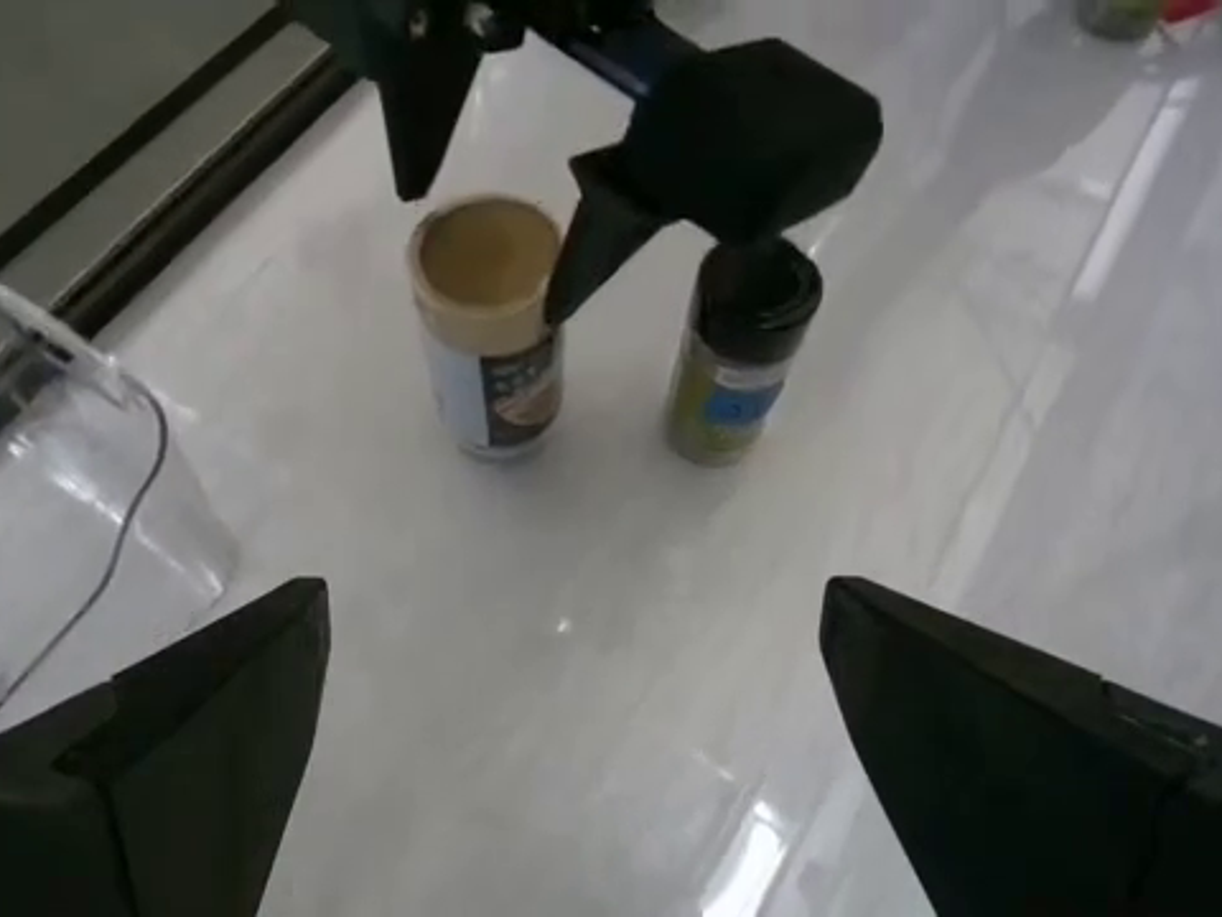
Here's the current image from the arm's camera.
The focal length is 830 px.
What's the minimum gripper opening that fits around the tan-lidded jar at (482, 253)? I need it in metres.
approximately 0.044 metres
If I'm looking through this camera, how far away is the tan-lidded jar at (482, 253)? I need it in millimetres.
approximately 305 millimetres
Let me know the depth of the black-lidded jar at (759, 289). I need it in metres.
approximately 0.292 metres
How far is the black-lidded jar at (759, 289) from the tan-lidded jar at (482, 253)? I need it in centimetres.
approximately 10.1 centimetres
